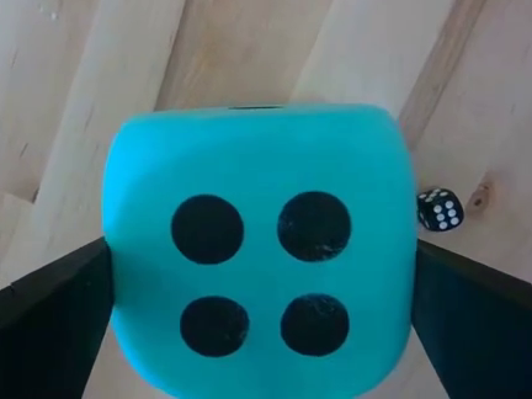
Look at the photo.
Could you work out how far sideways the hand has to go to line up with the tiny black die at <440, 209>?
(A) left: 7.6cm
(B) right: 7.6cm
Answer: (B) right: 7.6cm
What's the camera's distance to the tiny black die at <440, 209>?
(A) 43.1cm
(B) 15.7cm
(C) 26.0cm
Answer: (B) 15.7cm
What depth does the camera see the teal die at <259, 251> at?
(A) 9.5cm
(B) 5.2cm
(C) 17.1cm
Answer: (A) 9.5cm
